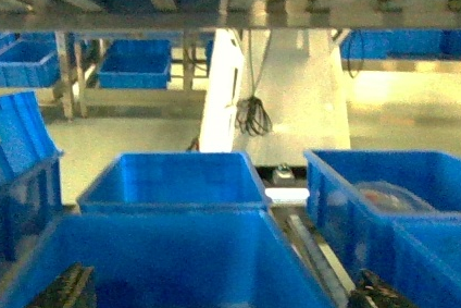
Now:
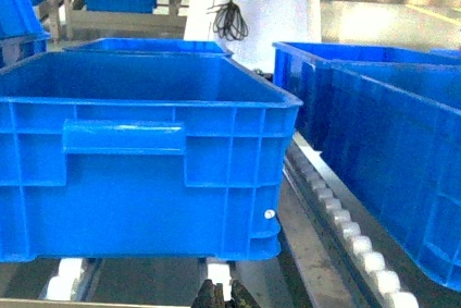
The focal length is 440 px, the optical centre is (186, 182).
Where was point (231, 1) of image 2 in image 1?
[252, 95]
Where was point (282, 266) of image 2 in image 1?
out of view
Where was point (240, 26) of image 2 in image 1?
[263, 120]
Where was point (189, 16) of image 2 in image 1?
[207, 105]
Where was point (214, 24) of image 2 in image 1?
[236, 119]
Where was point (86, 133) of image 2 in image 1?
out of view
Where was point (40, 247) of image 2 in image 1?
out of view
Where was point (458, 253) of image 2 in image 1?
out of view
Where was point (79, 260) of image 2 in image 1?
out of view
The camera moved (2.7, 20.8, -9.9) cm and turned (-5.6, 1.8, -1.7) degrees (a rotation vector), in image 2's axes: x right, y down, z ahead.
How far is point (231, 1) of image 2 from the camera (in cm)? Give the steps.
In image 1: (252, 95)
Lens distortion: small
Without the rotation = (252, 95) rotated by (5.6, -1.8, 1.7) degrees = (243, 52)
Parallax in y = 52 - 1 = 51 px
Pixels from centre = 52 - 182 = -130 px
Depth = (focal length * move down - pixels from centre * move ahead) / parallax = (440 * 20.8 - (-130) * (-9.9)) / 51 = (9152 - 1287) / 51 = 7865 / 51 = 154.2 cm
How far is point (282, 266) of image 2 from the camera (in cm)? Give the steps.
In image 1: out of view, so can't triangulate
Depth by eye: about 45.0 cm
